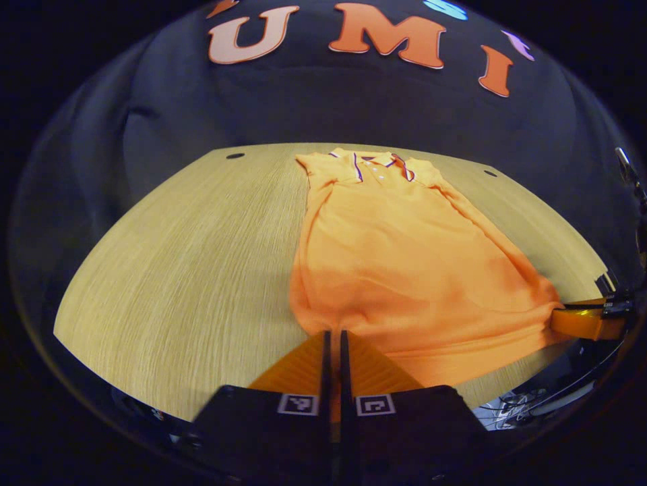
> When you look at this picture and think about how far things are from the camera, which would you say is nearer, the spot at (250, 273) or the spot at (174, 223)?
The spot at (250, 273).
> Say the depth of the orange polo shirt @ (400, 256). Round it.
Roughly 9 inches.
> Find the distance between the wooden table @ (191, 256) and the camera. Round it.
Roughly 9 inches.
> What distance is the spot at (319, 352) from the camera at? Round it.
Roughly 4 inches.
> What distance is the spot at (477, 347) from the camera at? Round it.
Roughly 5 inches.
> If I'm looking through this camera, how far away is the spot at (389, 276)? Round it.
Roughly 8 inches.
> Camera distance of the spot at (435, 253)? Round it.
Roughly 9 inches.
